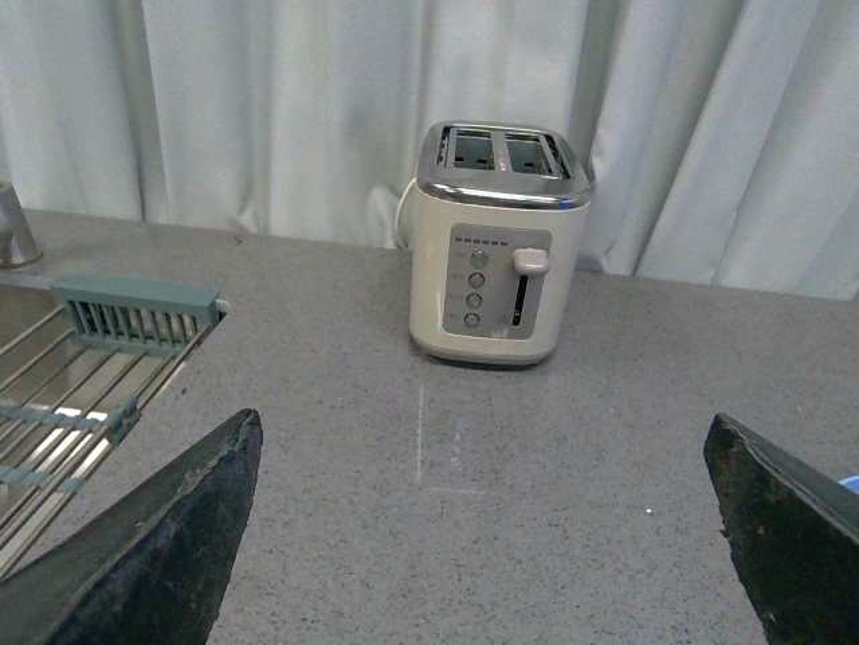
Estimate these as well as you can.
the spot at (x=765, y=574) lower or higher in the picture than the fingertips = Lower.
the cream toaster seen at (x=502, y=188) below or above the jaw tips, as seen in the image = Above.
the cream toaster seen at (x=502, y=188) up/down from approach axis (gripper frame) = Down by 4.8 centimeters.
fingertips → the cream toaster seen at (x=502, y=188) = 36.2 centimeters.
